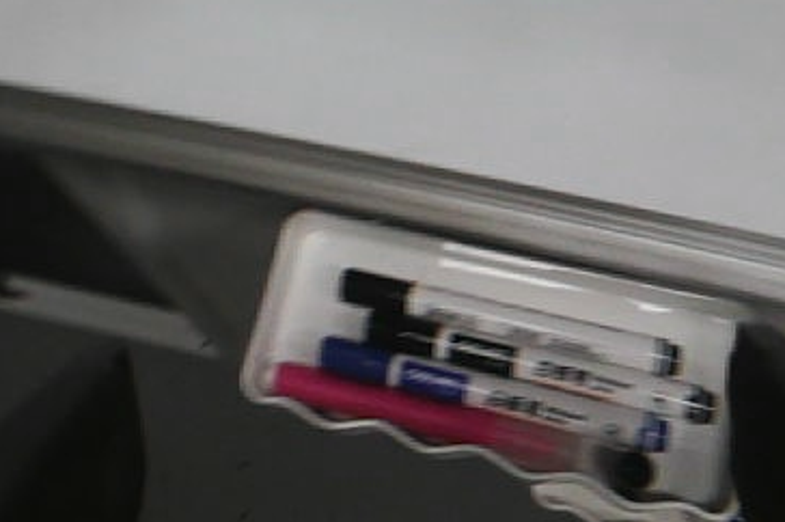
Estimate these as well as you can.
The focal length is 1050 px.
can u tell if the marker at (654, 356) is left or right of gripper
Right
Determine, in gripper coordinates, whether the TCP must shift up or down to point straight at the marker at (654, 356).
Down
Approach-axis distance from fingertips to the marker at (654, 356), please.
26.4 centimeters
